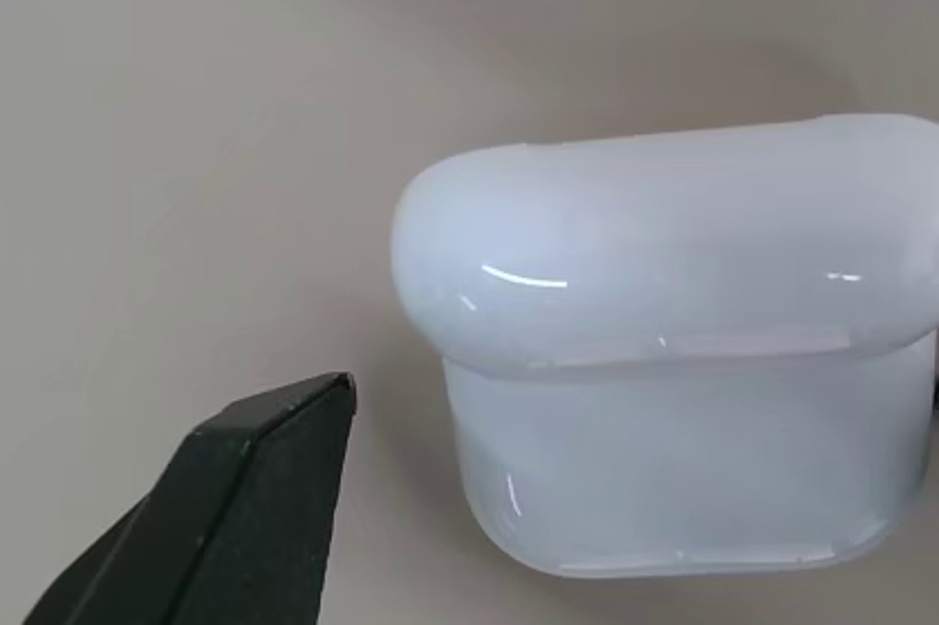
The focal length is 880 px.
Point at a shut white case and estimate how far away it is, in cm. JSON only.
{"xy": [686, 301], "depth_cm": 7.3}
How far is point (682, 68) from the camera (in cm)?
9.2
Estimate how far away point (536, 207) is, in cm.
7.4
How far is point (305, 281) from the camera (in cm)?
10.3
